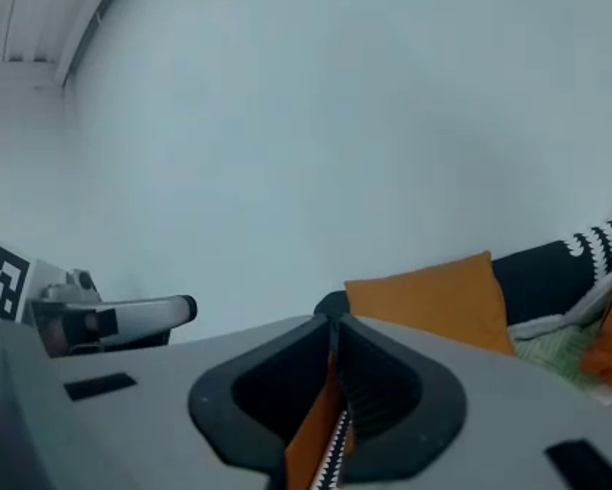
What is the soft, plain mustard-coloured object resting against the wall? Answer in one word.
Cushion

Which has the larger distance to the camera, the large pillow at <435, 297> or point <213, 85>? Tell me briefly.
Probably point <213, 85>.

What's the depth to point <372, 167> (cm)? Round it. Tell me briefly.
Around 56 cm.

hey which is further back, point <248, 209> or point <351, 298>
Answer in a sentence.
That would be point <248, 209>.

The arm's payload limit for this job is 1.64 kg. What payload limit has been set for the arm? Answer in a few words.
1.64 kg

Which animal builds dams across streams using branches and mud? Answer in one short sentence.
Beavers build dams across streams.

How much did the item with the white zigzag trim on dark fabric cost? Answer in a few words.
Can't tell from the photo.

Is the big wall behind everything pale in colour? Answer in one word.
Yes

